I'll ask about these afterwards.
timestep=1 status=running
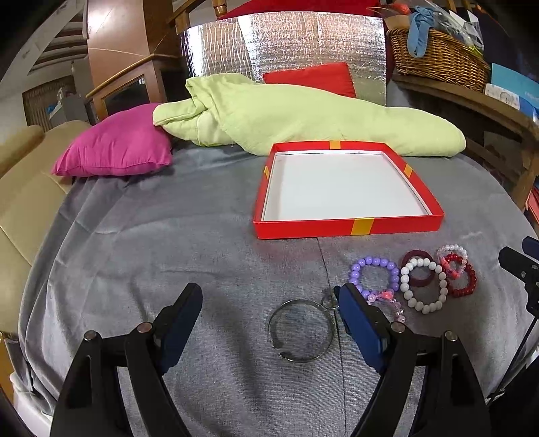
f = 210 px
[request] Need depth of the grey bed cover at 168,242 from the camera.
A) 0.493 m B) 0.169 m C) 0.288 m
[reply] C
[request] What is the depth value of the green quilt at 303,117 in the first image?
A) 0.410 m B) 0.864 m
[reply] A
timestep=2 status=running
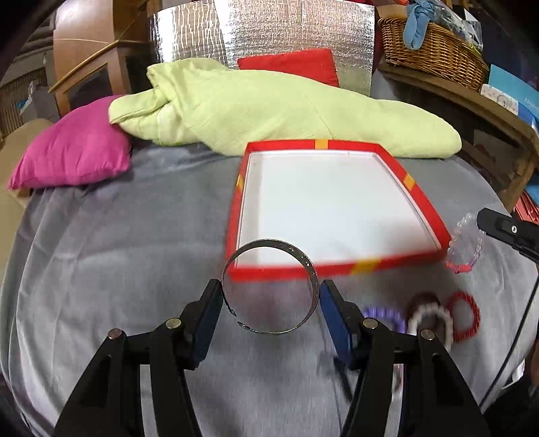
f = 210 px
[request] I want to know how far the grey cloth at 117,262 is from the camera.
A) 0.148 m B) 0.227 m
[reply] B
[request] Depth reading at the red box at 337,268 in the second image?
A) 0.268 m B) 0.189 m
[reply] B
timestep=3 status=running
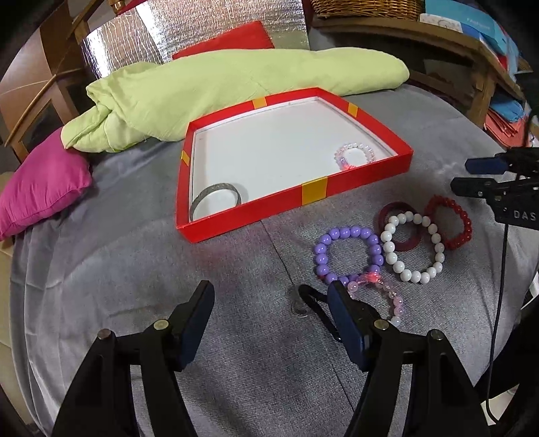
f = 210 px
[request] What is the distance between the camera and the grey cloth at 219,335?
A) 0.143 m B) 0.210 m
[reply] A
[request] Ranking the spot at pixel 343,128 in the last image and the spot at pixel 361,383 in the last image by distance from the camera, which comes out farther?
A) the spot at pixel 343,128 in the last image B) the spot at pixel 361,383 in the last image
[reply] A
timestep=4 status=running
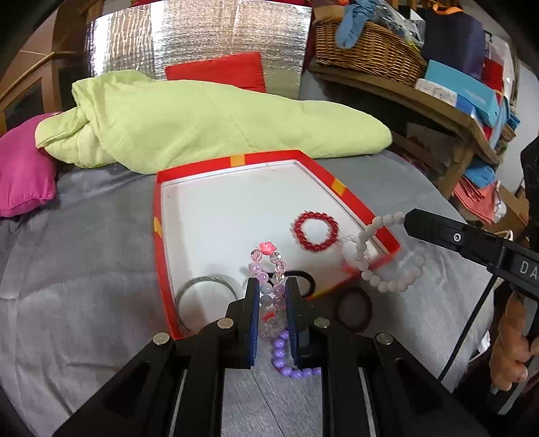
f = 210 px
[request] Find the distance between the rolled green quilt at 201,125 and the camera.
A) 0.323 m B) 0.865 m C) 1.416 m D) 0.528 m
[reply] A
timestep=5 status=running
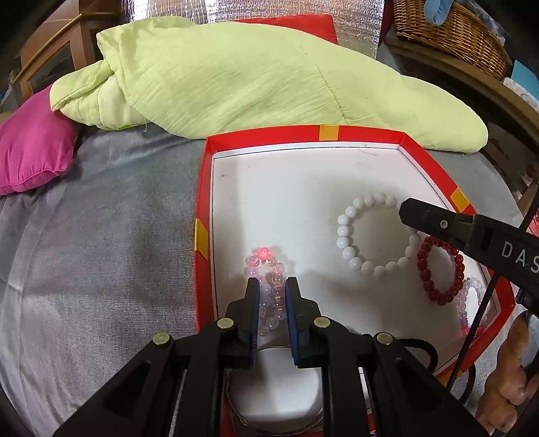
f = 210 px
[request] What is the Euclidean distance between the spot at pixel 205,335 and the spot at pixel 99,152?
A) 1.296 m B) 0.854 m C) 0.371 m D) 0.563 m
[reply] C
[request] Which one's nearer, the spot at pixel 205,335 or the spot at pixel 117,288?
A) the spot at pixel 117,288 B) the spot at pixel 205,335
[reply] B
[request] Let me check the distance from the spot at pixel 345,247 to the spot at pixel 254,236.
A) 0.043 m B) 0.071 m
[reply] B
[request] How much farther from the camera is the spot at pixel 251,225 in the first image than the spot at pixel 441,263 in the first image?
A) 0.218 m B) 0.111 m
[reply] B
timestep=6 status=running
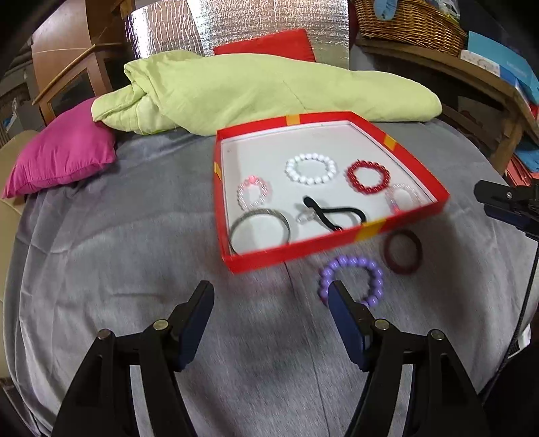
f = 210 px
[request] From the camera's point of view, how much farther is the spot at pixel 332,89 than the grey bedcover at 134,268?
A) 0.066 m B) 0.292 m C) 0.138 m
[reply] C
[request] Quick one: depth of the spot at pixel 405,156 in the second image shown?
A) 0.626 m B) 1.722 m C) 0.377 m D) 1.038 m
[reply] C
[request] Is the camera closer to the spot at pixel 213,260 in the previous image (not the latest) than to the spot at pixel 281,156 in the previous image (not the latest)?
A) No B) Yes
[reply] B
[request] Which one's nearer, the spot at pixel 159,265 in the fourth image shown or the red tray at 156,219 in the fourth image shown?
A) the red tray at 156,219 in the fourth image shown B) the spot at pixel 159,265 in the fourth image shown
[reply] B
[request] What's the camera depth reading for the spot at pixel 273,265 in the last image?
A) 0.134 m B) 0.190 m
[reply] B
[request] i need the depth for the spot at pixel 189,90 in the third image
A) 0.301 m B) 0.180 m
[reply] A
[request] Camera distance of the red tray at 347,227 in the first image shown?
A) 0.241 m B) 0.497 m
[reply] A
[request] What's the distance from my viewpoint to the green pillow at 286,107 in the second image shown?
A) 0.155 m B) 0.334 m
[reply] B
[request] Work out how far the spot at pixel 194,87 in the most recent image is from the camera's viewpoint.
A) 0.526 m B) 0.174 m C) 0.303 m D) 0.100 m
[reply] C
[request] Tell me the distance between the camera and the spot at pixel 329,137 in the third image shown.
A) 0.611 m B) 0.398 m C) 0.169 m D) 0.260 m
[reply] D
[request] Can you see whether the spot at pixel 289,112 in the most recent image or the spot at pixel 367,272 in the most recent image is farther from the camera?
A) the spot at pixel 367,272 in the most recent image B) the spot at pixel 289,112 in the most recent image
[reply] B
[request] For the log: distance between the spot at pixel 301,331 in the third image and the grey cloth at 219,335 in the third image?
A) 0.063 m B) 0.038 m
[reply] A
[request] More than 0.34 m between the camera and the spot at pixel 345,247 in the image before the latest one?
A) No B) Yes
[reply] A
